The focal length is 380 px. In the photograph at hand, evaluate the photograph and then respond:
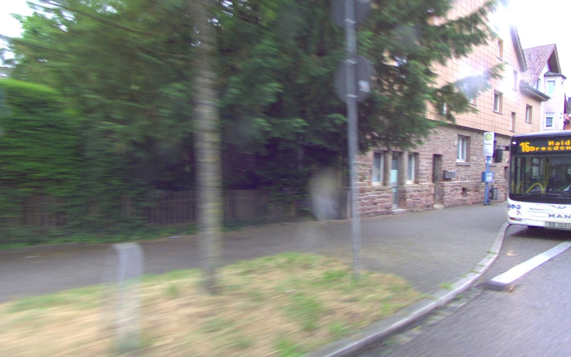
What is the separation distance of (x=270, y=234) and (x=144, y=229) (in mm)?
2507

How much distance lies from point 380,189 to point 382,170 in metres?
0.87

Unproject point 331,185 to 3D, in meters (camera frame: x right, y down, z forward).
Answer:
(1.47, 0.21, 12.16)

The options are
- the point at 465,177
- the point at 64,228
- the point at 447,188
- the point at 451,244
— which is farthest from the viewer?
the point at 465,177

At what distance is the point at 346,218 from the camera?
1132cm

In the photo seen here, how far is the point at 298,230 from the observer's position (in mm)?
8526

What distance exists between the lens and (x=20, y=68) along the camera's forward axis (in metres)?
6.83

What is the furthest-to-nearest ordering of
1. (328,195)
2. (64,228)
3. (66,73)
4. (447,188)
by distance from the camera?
(447,188), (328,195), (66,73), (64,228)

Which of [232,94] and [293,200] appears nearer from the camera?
[232,94]

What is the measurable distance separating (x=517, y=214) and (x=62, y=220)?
1102 cm

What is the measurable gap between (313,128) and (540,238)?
7108 millimetres

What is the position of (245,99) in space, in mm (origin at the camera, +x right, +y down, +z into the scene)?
(-627, -1189, 5951)

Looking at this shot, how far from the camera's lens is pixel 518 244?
912 cm

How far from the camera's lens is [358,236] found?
8294mm

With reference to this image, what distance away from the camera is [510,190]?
35.6ft

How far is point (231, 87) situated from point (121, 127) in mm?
1963

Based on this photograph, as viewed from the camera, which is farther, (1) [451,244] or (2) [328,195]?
(2) [328,195]

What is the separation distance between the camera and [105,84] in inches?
243

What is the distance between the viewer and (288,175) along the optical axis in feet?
30.7

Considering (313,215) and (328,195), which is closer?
(313,215)

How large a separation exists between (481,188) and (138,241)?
17.7 metres

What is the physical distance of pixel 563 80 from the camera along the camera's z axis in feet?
110

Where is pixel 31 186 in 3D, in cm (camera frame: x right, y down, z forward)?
(-385, 12, 569)
